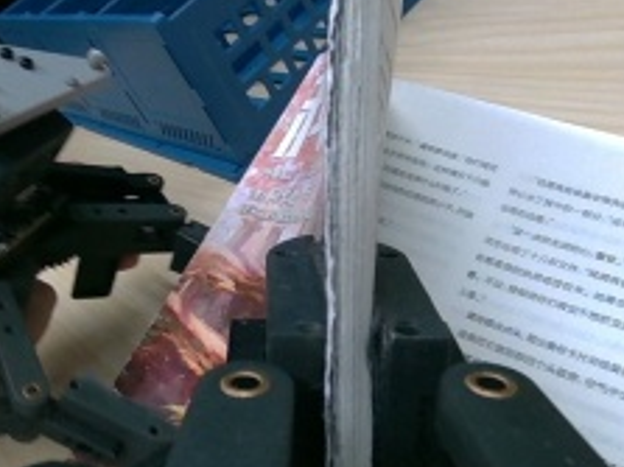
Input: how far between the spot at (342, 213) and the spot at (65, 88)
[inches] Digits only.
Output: 5.5
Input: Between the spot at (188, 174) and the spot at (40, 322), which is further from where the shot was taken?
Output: spot at (188, 174)
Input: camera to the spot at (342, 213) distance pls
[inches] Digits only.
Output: 3.2
